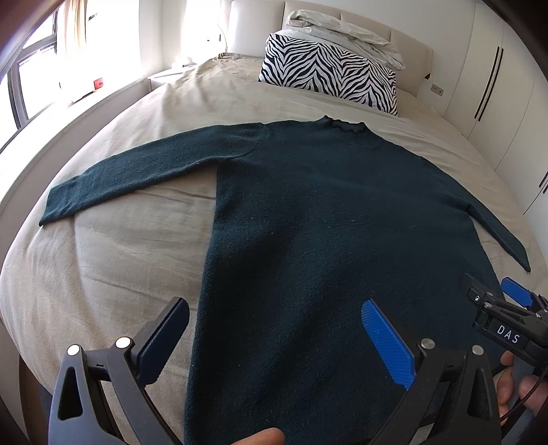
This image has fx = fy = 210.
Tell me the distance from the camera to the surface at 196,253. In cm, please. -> 20.4
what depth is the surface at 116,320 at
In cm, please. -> 14.7
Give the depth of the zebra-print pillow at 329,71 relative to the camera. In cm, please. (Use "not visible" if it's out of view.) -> 62.2
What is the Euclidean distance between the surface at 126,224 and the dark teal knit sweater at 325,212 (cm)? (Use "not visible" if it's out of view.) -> 24.6
